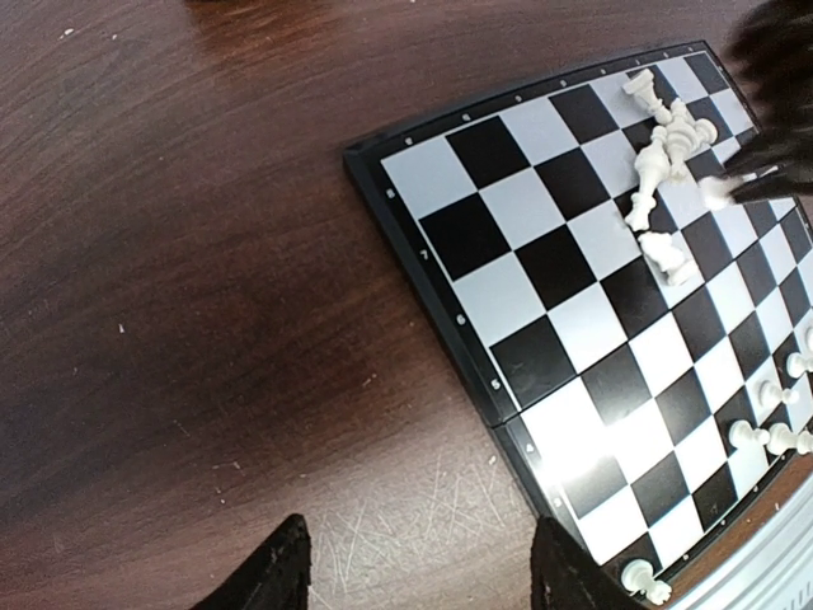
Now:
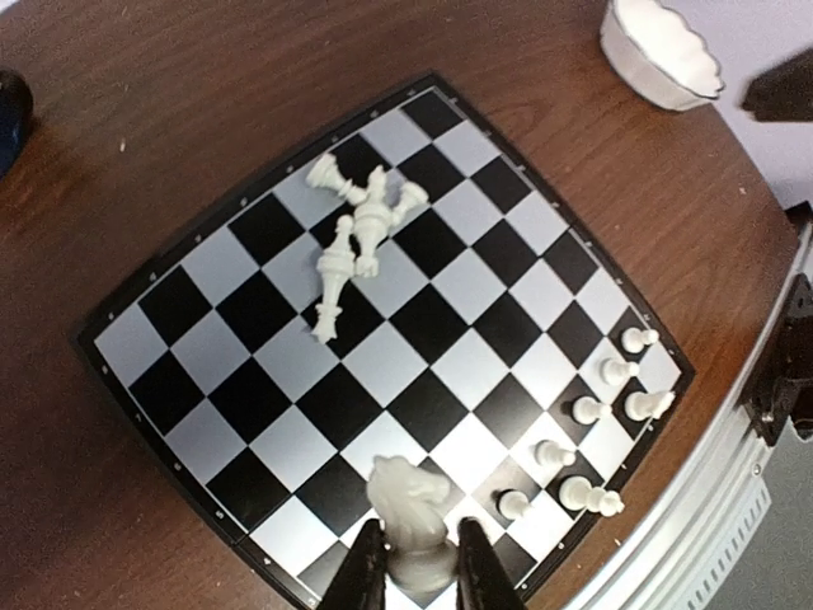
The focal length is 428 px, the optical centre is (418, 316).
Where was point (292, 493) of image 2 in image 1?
[578, 374]
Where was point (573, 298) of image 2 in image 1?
[796, 265]
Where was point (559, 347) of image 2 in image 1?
[785, 303]
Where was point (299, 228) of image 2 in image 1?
[613, 123]
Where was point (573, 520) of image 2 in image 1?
[769, 465]
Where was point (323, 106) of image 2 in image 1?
[613, 33]
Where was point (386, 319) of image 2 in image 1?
[679, 230]
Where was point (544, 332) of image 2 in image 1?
[777, 285]
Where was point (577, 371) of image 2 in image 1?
[793, 329]
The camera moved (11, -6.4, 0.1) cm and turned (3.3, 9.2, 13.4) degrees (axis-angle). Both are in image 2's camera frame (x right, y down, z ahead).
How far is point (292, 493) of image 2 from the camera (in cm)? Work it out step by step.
In image 1: (578, 374)
Lens distortion: too large to triangulate
Estimated depth ≈ 19.2 cm
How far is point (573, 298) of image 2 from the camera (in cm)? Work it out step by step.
In image 1: (796, 265)
Lens distortion: too large to triangulate
Estimated depth ≈ 24.6 cm
